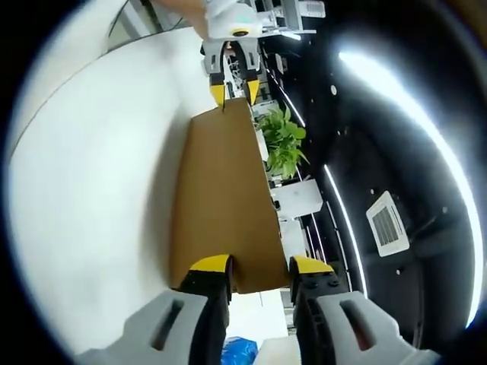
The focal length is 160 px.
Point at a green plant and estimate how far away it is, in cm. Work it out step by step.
Pixel: (283, 136)
Edges: (267, 147), (304, 138)
Span in pixels = sqrt((304 - 267)^2 + (147 - 138)^2) = 38 px
Physical span: about 18.6 cm
Depth = focal length * physical span / span in pixels = 160 * 18.6 / 38 = 78.3 cm
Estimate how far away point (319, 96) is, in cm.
336.6
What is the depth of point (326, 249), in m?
5.22
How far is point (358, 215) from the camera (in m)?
3.02
